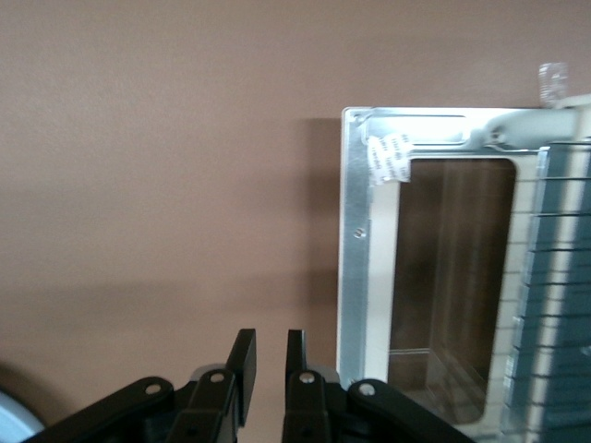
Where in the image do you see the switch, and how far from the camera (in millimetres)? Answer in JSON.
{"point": null, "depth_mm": null}

Straight-line distance, the point at (345, 161) to the point at (41, 296)? Measure in millimetres. Answer in JSON.
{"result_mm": 251}

Range to the oven door at pixel (369, 250)? Measure in millimetres. Answer in JSON.
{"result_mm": 254}

distance camera the point at (51, 389)
Measure in millimetres. Answer in JSON.
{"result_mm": 287}

